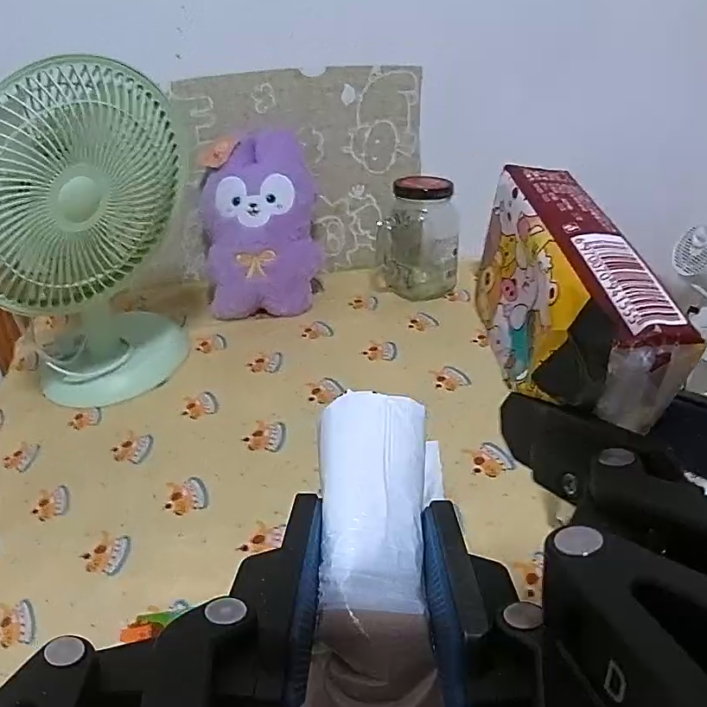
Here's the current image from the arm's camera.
The purple plush near <258, 228> measures 0.128 m across.
The range from the camera to the patterned board near <363, 116> is 0.626 m.
The distance separating the patterned board near <363, 116> and the green fan near <63, 220> is roughly 0.419 m.
In the depth comparison of the white roll near <372, 487> and the green fan near <63, 220>, the closer one is the white roll.
